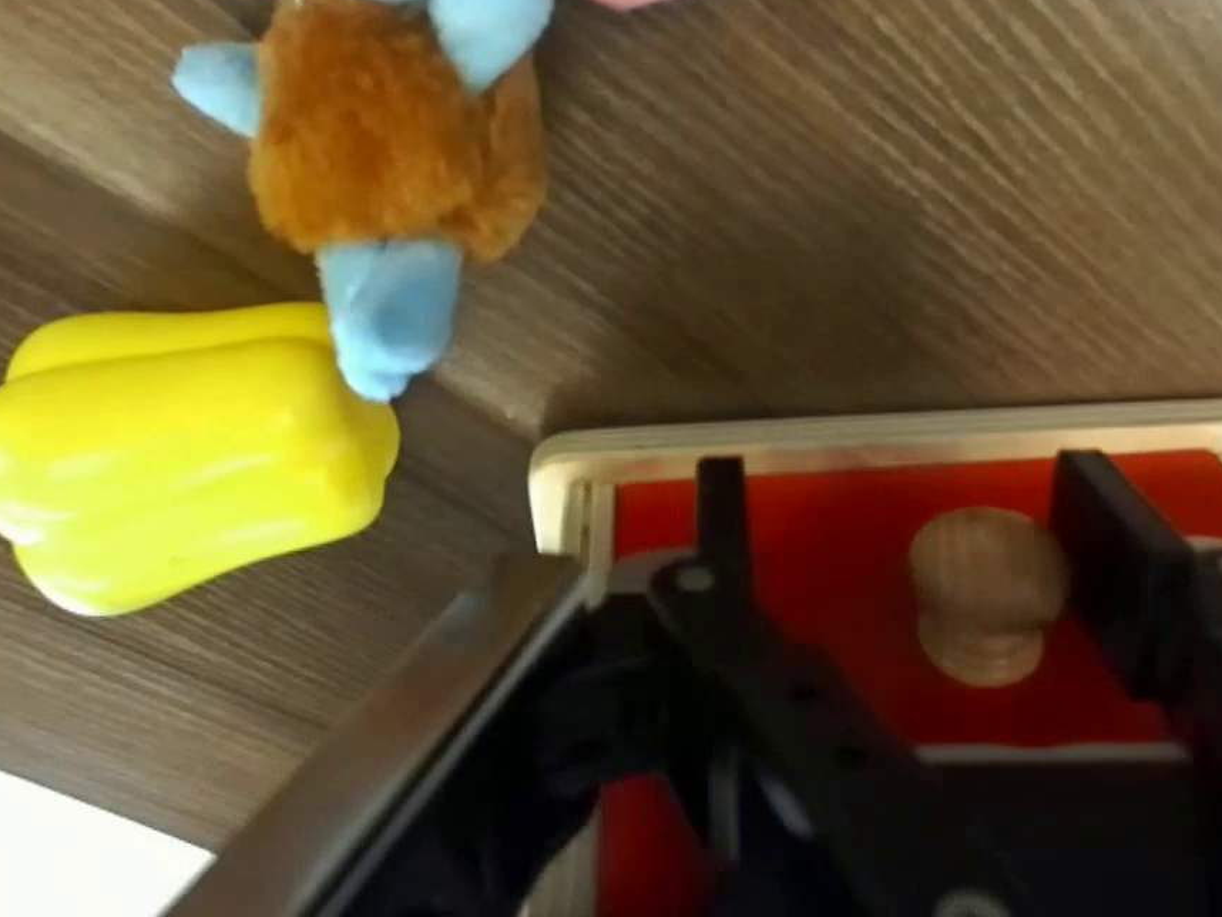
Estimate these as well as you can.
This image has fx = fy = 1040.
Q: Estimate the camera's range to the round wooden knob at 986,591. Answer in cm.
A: 15.5 centimeters
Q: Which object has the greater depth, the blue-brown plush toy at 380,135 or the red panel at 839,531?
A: The red panel
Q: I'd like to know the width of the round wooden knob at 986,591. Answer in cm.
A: 2.2 centimeters
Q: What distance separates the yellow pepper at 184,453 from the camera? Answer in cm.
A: 16.2 centimeters
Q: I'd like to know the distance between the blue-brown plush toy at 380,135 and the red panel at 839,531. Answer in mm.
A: 98 millimeters
